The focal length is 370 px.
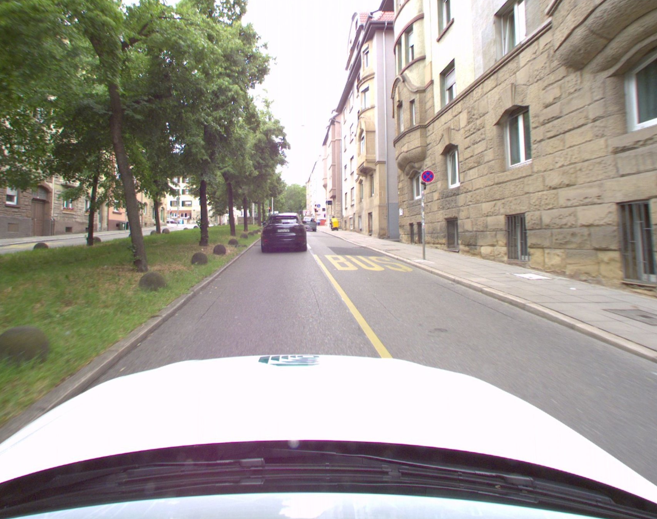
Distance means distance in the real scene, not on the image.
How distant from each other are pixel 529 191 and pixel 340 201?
39.2 metres

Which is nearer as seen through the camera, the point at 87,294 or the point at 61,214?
the point at 87,294

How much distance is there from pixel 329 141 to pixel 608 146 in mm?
46744

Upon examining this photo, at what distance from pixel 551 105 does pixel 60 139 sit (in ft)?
42.9

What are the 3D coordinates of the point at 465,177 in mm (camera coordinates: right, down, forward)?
(4807, -2940, 13757)

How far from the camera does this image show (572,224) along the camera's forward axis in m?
9.02

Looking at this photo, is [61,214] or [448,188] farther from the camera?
[61,214]

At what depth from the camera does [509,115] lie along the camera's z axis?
37.4ft

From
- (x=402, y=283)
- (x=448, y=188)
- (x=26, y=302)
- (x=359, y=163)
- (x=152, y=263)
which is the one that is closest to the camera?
(x=26, y=302)

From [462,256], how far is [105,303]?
11.1 meters

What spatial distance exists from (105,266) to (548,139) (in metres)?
11.3

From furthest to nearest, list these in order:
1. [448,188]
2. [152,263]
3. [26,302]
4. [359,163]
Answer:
[359,163] → [448,188] → [152,263] → [26,302]

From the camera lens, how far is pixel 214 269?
9.99 metres

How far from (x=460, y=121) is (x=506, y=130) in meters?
2.54

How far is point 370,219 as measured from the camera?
98.4ft

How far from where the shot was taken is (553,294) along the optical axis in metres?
7.40

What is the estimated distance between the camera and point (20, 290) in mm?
5749

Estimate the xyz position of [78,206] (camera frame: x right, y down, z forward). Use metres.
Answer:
(-22.06, -4.49, 30.08)

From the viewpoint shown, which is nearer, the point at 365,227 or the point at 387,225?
the point at 387,225

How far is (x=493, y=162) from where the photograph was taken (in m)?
11.9

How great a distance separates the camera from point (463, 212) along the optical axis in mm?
14078

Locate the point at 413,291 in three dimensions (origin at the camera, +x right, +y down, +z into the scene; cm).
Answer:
(166, 60, 788)

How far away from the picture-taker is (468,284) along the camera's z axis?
871 centimetres
